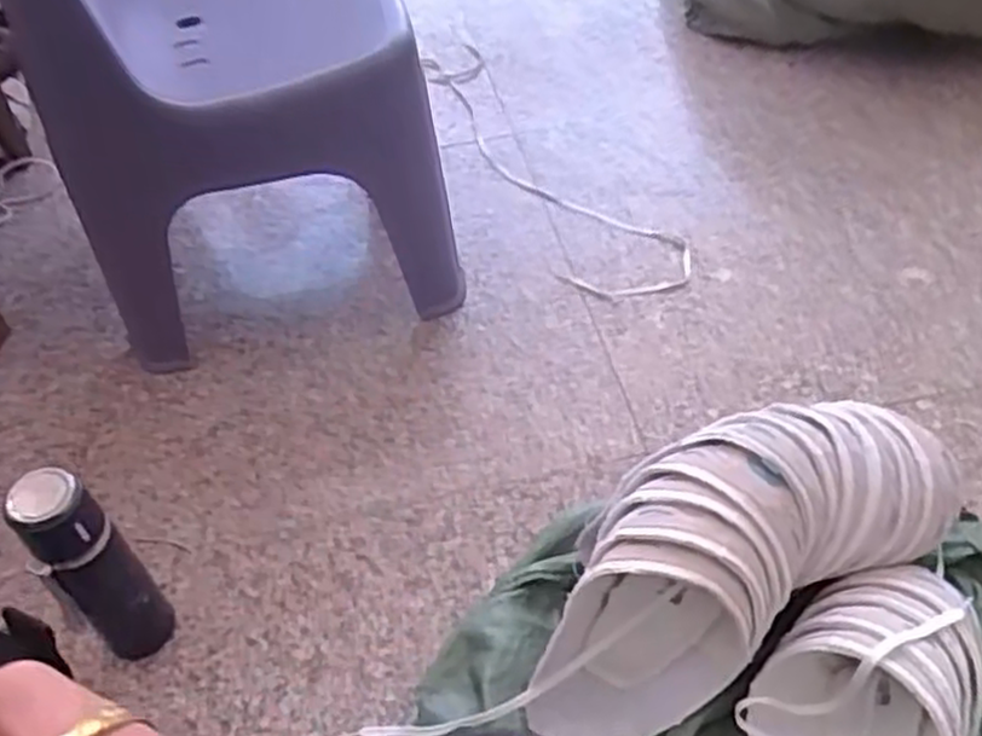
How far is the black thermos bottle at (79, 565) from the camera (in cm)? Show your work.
Endpoints: (22, 475), (157, 654)
Physical size: about 19.3 cm
Size in pixels = sqrt((157 - 22)^2 + (654 - 475)^2) = 224 px
Focal length: about 900 px
Depth = focal length * physical size / size in pixels = 900 * 19.3 / 224 = 77.5 cm
